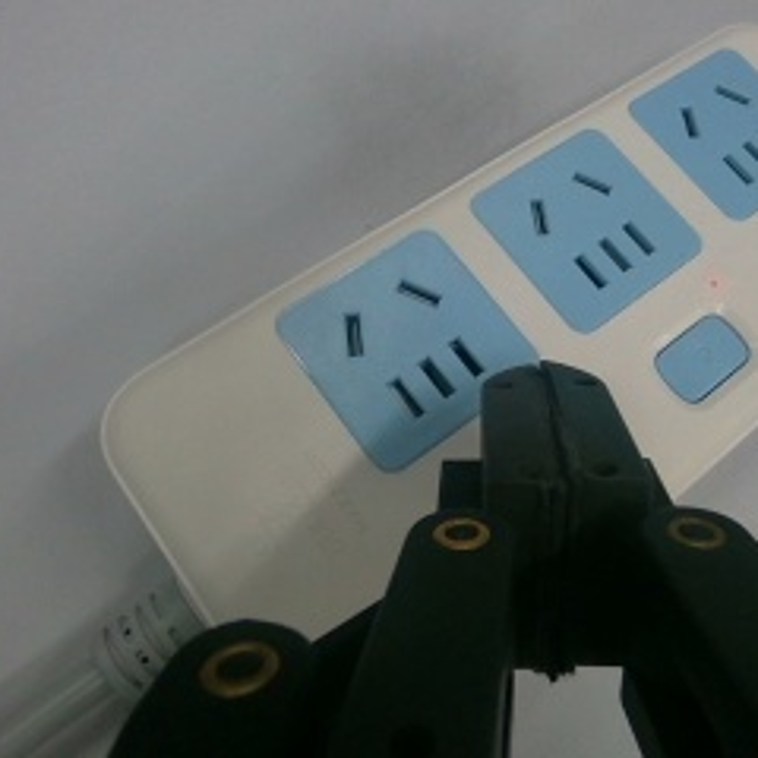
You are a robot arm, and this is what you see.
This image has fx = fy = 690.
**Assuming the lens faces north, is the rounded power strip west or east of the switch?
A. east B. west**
B

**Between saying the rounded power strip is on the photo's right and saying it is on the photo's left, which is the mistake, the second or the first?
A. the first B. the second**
B

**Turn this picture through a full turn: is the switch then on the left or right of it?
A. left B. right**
B

